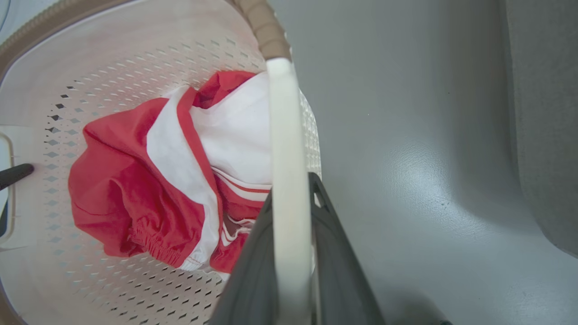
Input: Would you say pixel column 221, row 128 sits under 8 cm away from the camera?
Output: no
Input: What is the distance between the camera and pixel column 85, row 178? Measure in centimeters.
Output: 18.8
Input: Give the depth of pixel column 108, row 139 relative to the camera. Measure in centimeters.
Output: 19.3
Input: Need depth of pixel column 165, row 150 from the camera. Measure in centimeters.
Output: 18.6
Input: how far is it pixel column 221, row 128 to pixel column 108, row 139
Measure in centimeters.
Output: 10.3
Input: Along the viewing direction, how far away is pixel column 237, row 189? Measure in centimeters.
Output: 19.9
